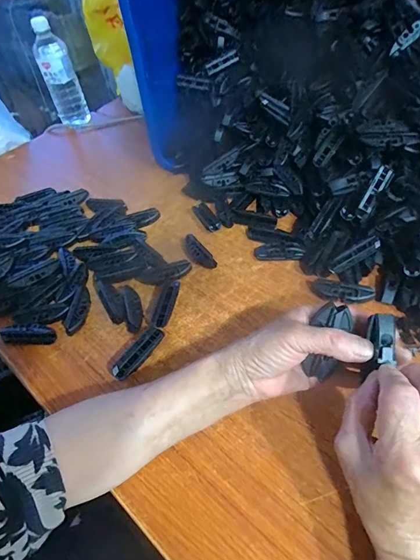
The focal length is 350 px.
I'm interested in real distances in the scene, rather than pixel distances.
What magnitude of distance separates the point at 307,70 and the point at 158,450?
610mm

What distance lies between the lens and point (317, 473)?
1.033ft

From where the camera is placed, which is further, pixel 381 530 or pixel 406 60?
pixel 406 60

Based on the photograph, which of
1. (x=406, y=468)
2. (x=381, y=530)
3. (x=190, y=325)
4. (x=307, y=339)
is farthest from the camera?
(x=190, y=325)

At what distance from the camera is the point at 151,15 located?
59.6 centimetres

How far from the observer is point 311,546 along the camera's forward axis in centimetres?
28.2

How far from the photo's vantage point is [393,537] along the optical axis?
22.8 cm

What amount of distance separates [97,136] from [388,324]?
0.794 metres

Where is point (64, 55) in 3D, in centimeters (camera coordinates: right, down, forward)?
(-31.2, -48.1, 75.8)

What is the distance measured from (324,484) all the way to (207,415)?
11.7 centimetres

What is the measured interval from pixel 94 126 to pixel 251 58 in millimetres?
428

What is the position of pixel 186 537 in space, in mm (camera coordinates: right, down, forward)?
(-20, 215, 293)

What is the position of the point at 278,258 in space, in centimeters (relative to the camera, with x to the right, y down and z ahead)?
(9.5, -3.0, 49.1)

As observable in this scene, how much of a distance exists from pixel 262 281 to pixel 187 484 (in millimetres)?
256

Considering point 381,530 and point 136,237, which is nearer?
point 381,530

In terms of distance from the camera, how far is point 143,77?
2.031ft

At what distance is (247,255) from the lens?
20.00 inches

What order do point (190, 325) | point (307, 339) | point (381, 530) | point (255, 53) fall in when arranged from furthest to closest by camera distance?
point (255, 53)
point (190, 325)
point (307, 339)
point (381, 530)

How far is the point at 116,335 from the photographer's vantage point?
43.8cm

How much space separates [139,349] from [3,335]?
177mm

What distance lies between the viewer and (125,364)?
39.4 cm

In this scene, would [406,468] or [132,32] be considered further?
[132,32]

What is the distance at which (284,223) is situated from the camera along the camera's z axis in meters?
0.545
